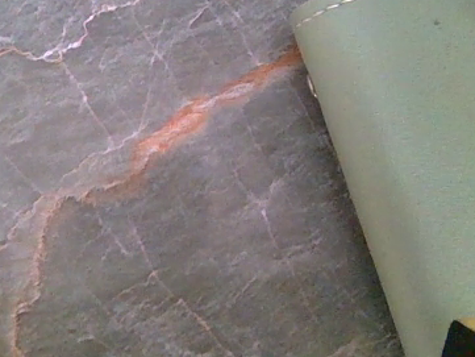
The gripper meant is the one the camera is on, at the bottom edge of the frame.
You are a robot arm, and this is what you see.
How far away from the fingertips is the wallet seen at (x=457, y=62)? 7.7 cm
